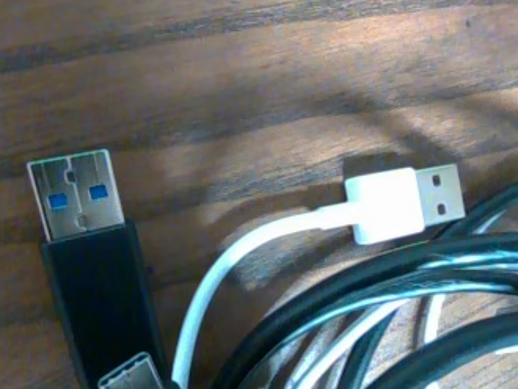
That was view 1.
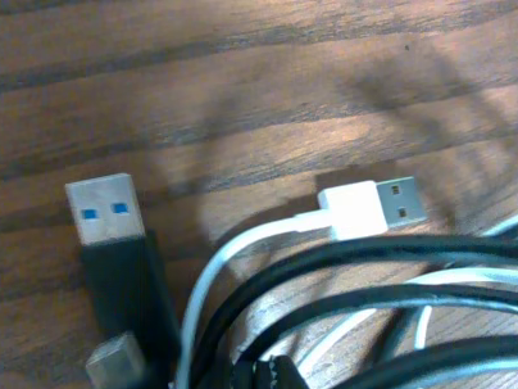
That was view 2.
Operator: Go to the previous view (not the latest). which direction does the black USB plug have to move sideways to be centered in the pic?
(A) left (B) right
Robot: B
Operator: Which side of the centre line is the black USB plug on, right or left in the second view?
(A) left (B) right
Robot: A
